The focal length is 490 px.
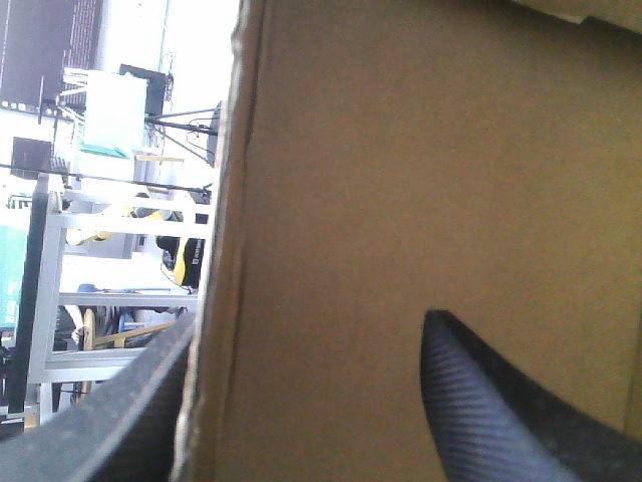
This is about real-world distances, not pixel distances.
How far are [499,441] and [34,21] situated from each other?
15.645 ft

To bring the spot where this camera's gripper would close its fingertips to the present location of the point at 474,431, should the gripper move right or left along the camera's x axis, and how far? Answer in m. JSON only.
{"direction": "right", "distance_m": 0.026}

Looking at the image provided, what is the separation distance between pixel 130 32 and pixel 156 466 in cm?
475.7

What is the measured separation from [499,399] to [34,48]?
183.96 inches

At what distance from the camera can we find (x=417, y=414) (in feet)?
0.511

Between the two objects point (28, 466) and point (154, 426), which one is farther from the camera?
point (154, 426)

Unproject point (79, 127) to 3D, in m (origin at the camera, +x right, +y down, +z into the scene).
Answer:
(-1.639, -0.618, 3.459)

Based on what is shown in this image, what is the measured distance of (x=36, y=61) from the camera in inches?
155.12

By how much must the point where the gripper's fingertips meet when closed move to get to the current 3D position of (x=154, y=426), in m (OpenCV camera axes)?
(-0.028, 0.002, -0.039)

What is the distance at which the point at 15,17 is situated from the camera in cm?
391.3

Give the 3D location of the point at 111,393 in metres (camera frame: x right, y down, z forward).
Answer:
(-0.033, 0.028, 0.081)

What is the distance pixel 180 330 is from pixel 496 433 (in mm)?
63

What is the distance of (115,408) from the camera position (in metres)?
0.076

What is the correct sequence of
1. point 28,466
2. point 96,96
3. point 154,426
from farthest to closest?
point 96,96 → point 154,426 → point 28,466

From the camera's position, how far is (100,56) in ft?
13.630

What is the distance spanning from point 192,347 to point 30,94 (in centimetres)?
447.5

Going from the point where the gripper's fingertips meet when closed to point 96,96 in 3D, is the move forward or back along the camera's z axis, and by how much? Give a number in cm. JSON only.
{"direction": "forward", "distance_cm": 332.1}

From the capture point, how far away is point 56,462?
6.1 centimetres

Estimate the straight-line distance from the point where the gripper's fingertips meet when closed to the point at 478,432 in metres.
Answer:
0.044

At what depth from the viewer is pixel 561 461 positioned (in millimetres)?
62

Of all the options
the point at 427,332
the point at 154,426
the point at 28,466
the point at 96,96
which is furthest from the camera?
the point at 96,96

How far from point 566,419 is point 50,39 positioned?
470.8 centimetres

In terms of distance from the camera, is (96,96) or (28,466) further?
(96,96)

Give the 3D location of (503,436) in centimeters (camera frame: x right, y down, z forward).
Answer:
(2.8, 3.3, 7.4)

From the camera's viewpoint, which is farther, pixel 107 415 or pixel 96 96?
pixel 96 96

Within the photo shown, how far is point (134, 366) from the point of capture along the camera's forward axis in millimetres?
90

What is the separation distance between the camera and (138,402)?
0.255 ft
